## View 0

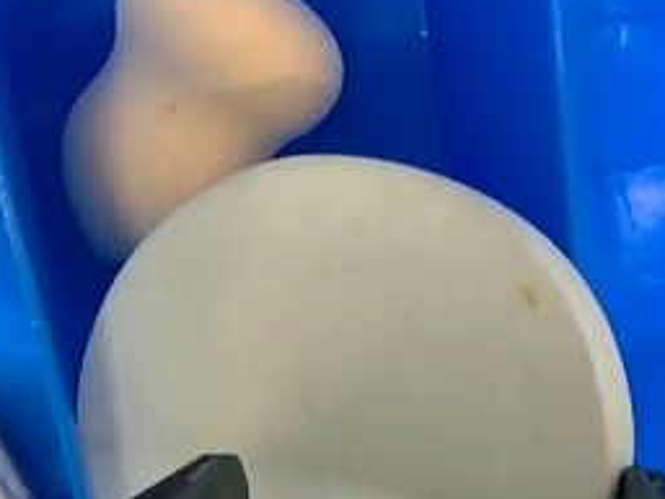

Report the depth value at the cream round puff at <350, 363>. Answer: 15.0 cm
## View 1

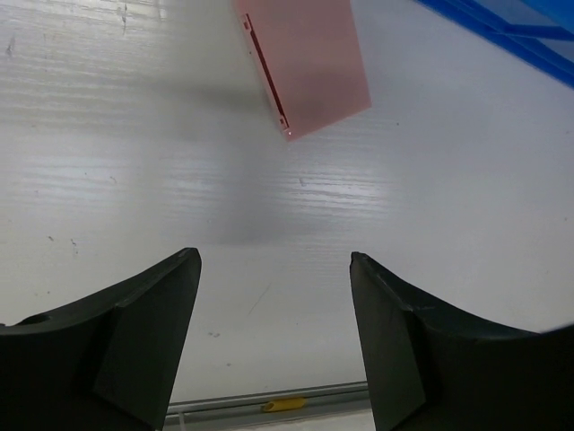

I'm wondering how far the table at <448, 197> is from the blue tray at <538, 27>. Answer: 12.0 cm
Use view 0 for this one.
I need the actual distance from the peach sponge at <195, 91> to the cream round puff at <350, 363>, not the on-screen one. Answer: 5.2 cm
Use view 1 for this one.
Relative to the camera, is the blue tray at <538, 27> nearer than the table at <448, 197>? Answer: yes
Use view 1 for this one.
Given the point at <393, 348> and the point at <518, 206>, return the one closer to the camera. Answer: the point at <393, 348>
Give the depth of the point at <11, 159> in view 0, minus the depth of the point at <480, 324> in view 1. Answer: 11.4 cm
